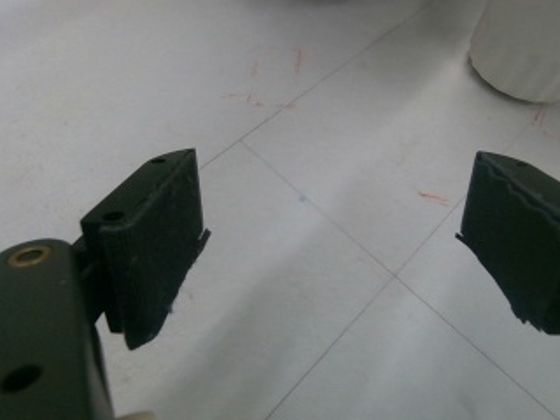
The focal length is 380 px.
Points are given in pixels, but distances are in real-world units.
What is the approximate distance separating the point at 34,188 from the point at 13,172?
0.045 ft

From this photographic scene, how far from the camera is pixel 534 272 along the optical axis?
0.234 feet

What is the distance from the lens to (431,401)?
12.5cm

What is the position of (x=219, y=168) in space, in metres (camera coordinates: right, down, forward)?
(-0.026, -0.018, 0.172)

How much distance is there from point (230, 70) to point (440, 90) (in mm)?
111

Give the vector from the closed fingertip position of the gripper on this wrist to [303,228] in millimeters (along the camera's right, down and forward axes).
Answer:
(-3, 12, 50)

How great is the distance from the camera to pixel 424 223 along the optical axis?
158 millimetres

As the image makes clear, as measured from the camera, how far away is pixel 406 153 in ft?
0.575

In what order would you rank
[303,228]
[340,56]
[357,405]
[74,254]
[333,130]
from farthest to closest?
[340,56] → [333,130] → [303,228] → [357,405] → [74,254]

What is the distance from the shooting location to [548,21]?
14.9cm

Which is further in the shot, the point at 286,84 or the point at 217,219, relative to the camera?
the point at 286,84

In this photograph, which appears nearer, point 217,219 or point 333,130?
point 217,219

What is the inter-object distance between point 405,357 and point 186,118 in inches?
5.60

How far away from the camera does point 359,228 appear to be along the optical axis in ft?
0.515

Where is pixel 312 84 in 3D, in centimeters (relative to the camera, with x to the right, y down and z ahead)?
(1.7, -6.5, 19.6)

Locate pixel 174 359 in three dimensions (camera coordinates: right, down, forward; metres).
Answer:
(-0.036, 0.052, 0.134)

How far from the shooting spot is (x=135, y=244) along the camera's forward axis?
78 millimetres

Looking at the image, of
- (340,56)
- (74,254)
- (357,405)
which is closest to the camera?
(74,254)

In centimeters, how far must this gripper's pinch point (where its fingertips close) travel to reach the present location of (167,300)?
5.0

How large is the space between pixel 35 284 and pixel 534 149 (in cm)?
20.1

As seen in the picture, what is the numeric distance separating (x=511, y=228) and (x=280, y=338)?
0.288 ft

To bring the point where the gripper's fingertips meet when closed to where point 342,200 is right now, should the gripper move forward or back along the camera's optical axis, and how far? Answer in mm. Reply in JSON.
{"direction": "forward", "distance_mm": 56}

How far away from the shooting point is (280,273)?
148 mm

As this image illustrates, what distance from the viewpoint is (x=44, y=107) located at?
0.190 m

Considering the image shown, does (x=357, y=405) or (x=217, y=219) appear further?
(x=217, y=219)

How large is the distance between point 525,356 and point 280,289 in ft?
0.304

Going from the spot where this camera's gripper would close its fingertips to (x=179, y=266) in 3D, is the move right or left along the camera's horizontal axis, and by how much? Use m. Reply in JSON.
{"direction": "left", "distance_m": 0.039}
